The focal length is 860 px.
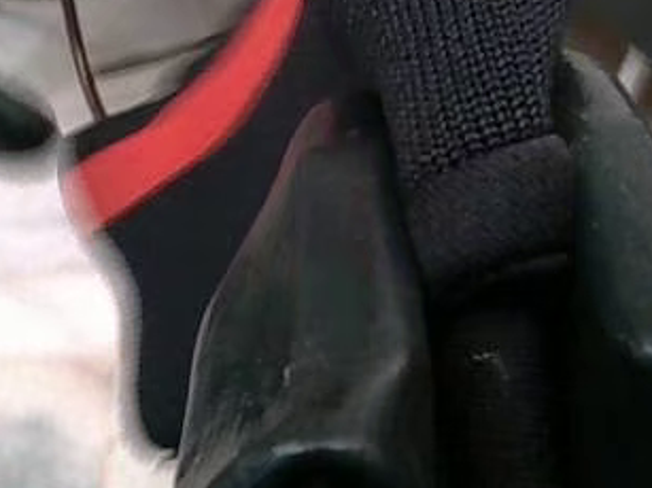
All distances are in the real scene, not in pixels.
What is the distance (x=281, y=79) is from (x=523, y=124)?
0.121ft

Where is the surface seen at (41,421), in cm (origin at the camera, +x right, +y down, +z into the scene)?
(-33.5, 20.7, 105.0)

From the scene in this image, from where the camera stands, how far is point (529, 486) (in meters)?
0.064

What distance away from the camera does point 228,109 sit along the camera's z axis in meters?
0.110

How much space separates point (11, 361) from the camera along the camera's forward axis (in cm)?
110.1

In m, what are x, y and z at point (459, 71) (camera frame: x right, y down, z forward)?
(0.011, -0.014, 0.069)

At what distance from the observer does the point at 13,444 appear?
1025mm

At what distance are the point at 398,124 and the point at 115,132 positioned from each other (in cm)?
7.8

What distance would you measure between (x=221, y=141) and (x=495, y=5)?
0.051 meters

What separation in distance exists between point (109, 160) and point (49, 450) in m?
0.971

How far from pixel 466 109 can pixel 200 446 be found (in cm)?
3.4

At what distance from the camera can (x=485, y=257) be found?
6.3 centimetres

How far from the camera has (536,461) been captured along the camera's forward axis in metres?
0.064

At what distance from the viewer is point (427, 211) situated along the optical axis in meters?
0.065

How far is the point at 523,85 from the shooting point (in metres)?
0.067

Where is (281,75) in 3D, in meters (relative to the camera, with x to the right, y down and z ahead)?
(-0.005, -0.019, 0.095)

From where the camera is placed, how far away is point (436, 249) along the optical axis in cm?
6.4
